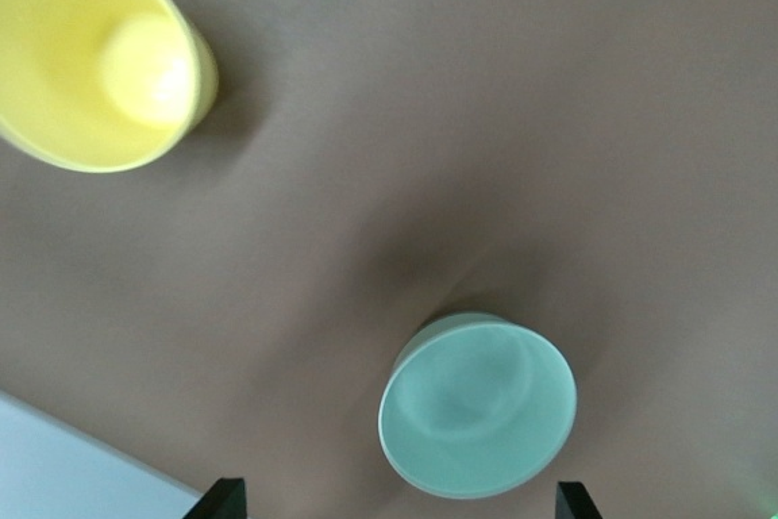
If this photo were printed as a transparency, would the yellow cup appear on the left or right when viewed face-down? Right.
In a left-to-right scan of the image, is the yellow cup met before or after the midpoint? Before.
